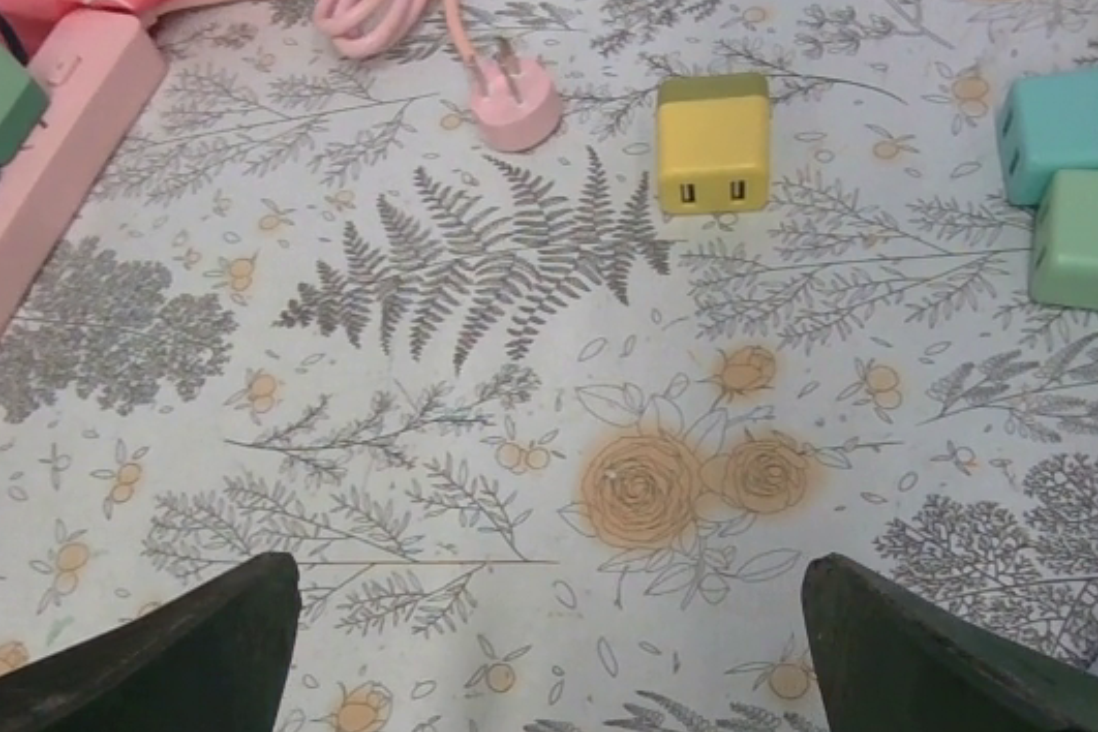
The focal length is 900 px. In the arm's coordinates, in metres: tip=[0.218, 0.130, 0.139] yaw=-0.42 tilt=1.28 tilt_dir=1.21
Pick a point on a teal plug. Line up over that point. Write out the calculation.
Teal plug: pixel (1084, 120)
Spot straight below the gripper: (639, 701)
Offset right in the image ≈ 0.159 m
Offset up in the image ≈ 0.179 m
Image right, in the arm's axes = (cos(yaw), sin(yaw)) = (cos(-0.42), sin(-0.42)) = (0.913, -0.408)
Image up, in the arm's axes = (-sin(yaw), cos(yaw)) = (0.408, 0.913)
Move = offset right * image right + offset up * image up = 0.159 * (0.913, -0.408) + 0.179 * (0.408, 0.913) = (0.218, 0.099) m
New position = tip + move = (0.218, 0.130) + (0.218, 0.099) = (0.436, 0.229) m
Length of the move = sqrt(0.218^2 + 0.099^2) = 0.239 m
Lined up already (within 0.02 m)? 0.239 >= 0.02, so no
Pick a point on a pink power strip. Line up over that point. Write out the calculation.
Pink power strip: pixel (98, 65)
Spot straight below the gripper: (639, 701)
Offset right in the image ≈ -0.227 m
Offset up in the image ≈ 0.281 m
Image right, in the arm's axes = (cos(yaw), sin(yaw)) = (cos(-0.42), sin(-0.42)) = (0.913, -0.408)
Image up, in the arm's axes = (-sin(yaw), cos(yaw)) = (0.408, 0.913)
Move = offset right * image right + offset up * image up = -0.227 * (0.913, -0.408) + 0.281 * (0.408, 0.913) = (-0.093, 0.349) m
New position = tip + move = (0.218, 0.130) + (-0.093, 0.349) = (0.125, 0.479) m
Length of the move = sqrt((-0.093)^2 + 0.349^2) = 0.361 m
Lined up already (within 0.02 m)? 0.361 >= 0.02, so no
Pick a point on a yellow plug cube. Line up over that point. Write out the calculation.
Yellow plug cube: pixel (712, 110)
Spot straight below the gripper: (639, 701)
Offset right in the image ≈ 0.038 m
Offset up in the image ≈ 0.204 m
Image right, in the arm's axes = (cos(yaw), sin(yaw)) = (cos(-0.42), sin(-0.42)) = (0.913, -0.408)
Image up, in the arm's axes = (-sin(yaw), cos(yaw)) = (0.408, 0.913)
Move = offset right * image right + offset up * image up = 0.038 * (0.913, -0.408) + 0.204 * (0.408, 0.913) = (0.118, 0.171) m
New position = tip + move = (0.218, 0.130) + (0.118, 0.171) = (0.336, 0.301) m
Length of the move = sqrt(0.118^2 + 0.171^2) = 0.208 m
Lined up already (within 0.02 m)? 0.208 >= 0.02, so no
